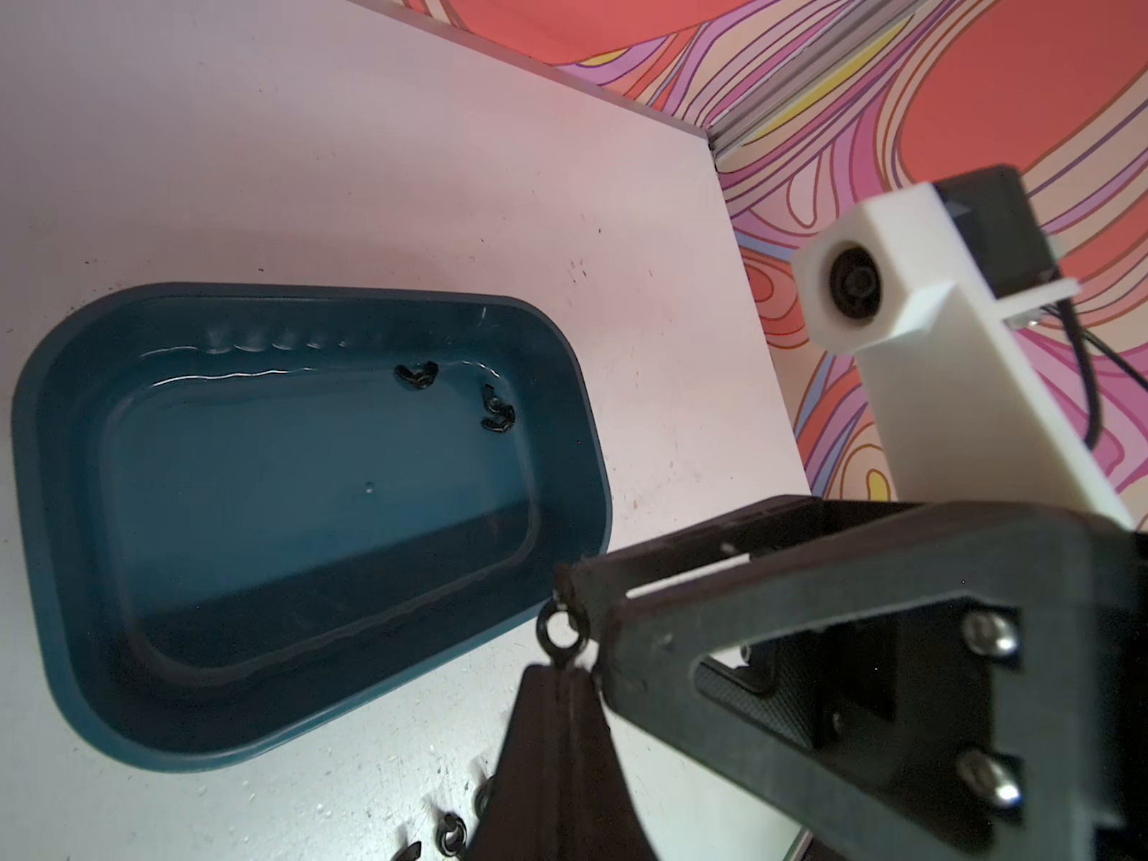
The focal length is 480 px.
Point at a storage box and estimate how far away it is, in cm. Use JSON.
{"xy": [29, 448], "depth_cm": 14.8}
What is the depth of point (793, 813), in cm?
8.3
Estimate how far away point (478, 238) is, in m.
0.362
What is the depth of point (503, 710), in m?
0.292
